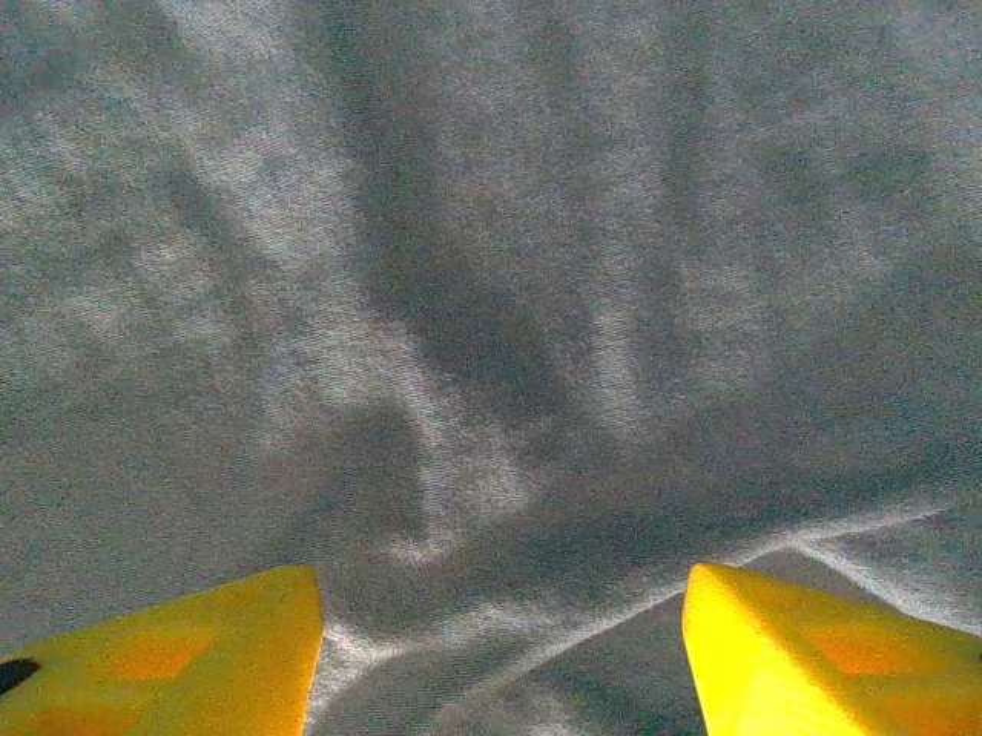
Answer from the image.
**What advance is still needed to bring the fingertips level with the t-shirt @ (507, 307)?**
6.0 centimetres

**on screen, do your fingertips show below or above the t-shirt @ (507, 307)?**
below

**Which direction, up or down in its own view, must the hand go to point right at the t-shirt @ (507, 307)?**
up

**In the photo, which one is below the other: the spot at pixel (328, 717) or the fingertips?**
the spot at pixel (328, 717)

